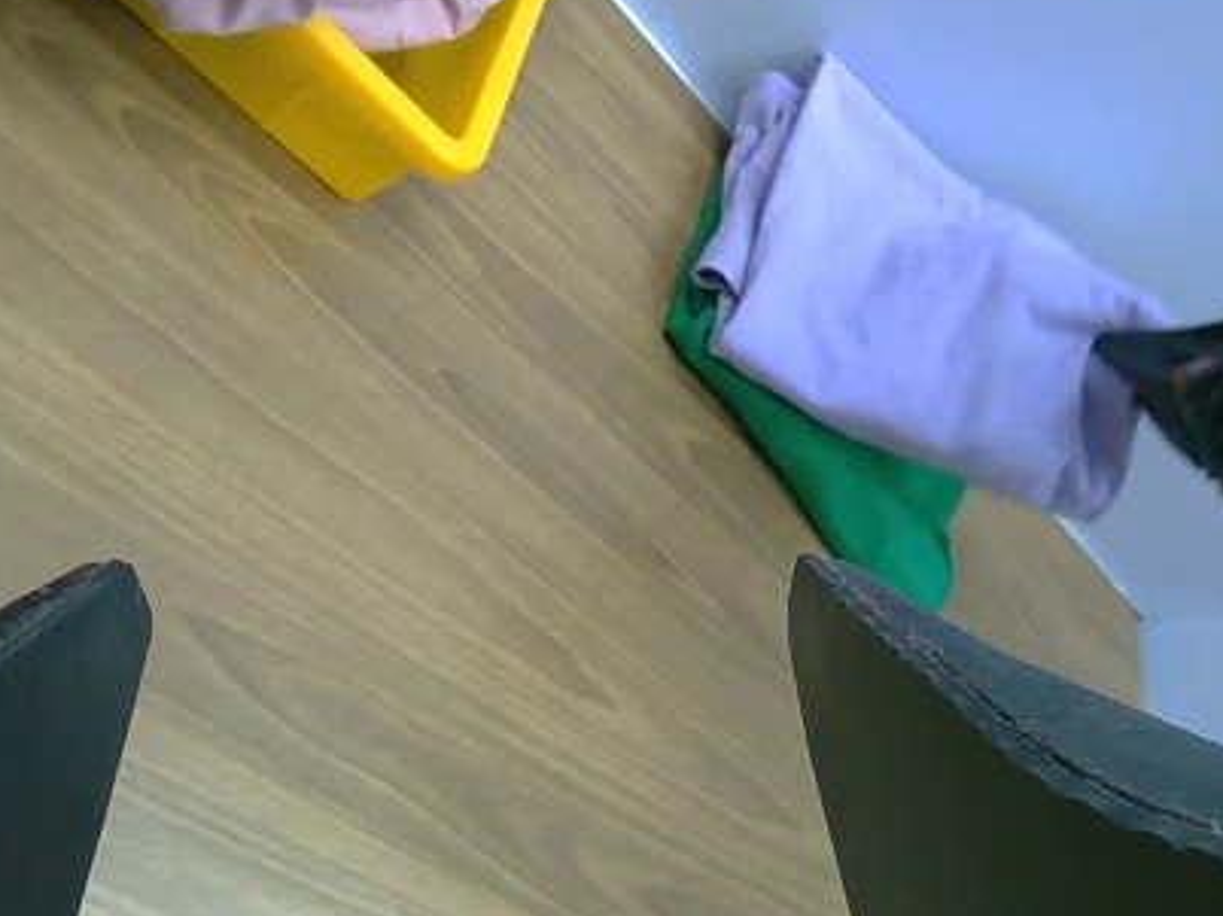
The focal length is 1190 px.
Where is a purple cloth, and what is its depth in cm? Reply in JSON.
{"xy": [920, 318], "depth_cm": 64.3}
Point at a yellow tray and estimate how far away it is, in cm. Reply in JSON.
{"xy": [366, 120], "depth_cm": 41.3}
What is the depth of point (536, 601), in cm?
46.7
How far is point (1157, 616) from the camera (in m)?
0.987
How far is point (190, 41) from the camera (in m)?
0.412
